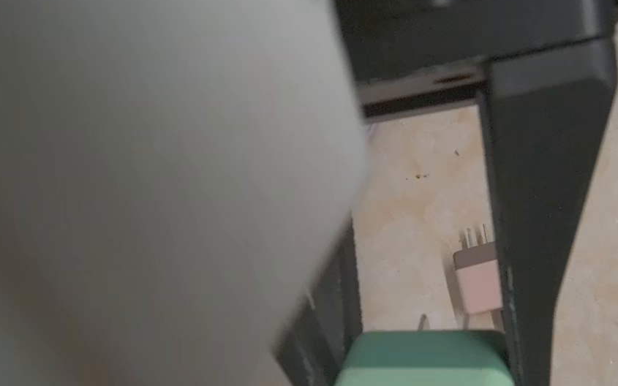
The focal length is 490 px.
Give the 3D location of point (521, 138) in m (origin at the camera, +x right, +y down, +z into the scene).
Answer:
(0.033, -0.008, 0.072)

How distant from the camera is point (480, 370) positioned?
9.6cm

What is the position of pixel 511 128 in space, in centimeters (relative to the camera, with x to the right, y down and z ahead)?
(3.1, -0.9, 7.1)

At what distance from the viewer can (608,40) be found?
0.064 m

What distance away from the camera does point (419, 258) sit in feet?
1.236

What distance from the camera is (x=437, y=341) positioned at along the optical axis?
107mm

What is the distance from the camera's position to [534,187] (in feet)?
0.243

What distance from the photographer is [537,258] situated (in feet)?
0.260

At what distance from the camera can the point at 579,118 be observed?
0.068m

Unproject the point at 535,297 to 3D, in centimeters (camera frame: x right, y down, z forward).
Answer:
(4.2, 1.8, 8.3)

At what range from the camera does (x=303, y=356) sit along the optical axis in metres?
0.107

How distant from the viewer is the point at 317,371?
0.109 m
